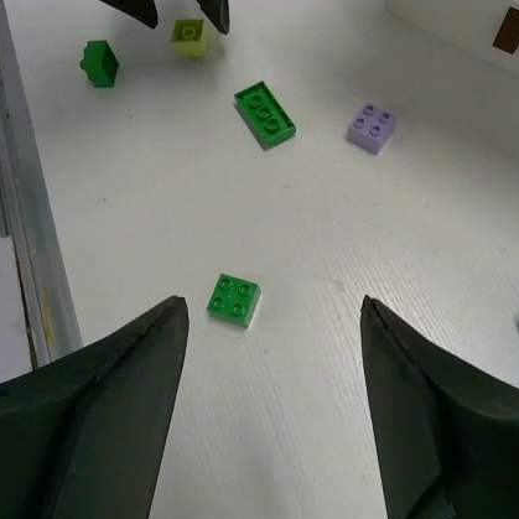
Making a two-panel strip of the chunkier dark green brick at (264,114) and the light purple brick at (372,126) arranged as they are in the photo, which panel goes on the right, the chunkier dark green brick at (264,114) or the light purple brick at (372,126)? the light purple brick
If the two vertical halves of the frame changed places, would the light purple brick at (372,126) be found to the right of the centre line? no
